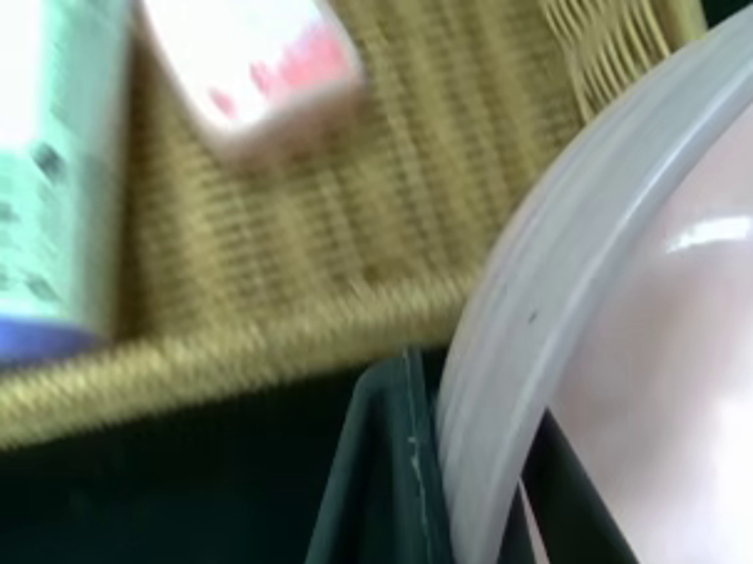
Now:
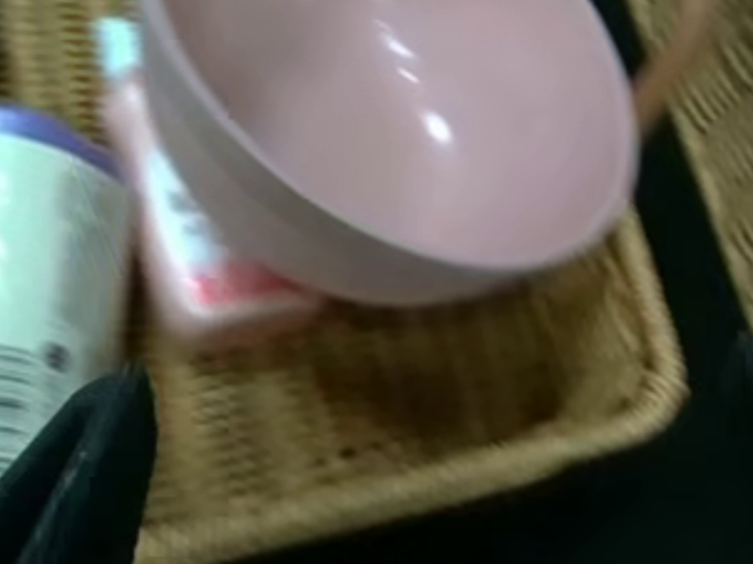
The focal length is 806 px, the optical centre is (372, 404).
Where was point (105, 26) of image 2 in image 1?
out of view
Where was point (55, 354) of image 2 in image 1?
[49, 160]
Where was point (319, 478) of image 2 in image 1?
[336, 294]
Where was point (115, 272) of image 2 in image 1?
[110, 61]
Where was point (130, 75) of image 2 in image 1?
out of view
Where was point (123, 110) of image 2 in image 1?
out of view
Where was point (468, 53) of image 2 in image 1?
out of view
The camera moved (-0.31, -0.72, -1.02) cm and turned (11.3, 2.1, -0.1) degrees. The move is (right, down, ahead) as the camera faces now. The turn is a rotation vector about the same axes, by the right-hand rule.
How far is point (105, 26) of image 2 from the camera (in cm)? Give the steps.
Match in image 1: out of view, so can't triangulate
Depth by eye ≈ 27.0 cm
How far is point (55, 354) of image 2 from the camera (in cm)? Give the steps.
Match in image 1: (49, 160)
Lens distortion: small
With the camera's turn undone = (49, 160) rotated by (-11.3, -2.1, 0.1) degrees = (28, 323)
Parallax in y = 323 − 354 = -31 px
Pixels from centre = 323 − 404 = -81 px
Depth = (focal length × move down − pixels from centre × move ahead) / parallax = (806 × (-0.72) − (-81) × (-1.02)) / (-31) = (-580.32 − 82.62) / (-31) = -662.94 / (-31) = 21.4 cm
